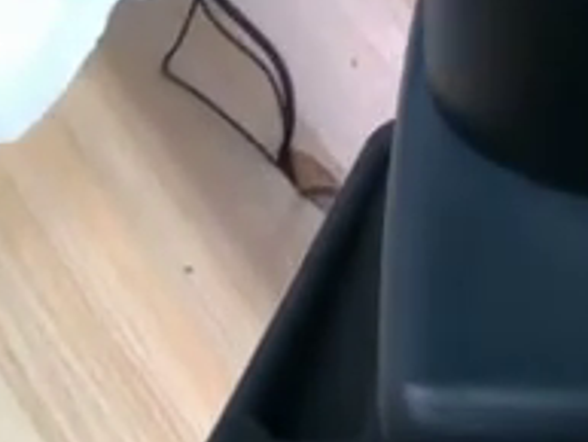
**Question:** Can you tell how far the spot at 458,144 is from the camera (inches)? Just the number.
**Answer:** 2.9

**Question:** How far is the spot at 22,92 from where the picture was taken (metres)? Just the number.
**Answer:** 0.300

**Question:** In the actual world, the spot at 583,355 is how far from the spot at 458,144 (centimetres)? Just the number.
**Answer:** 2.1

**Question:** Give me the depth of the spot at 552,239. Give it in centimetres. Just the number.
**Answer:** 6.7

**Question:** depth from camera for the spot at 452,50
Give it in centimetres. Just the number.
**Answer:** 7.1

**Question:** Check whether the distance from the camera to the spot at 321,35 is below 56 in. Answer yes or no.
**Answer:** Yes.

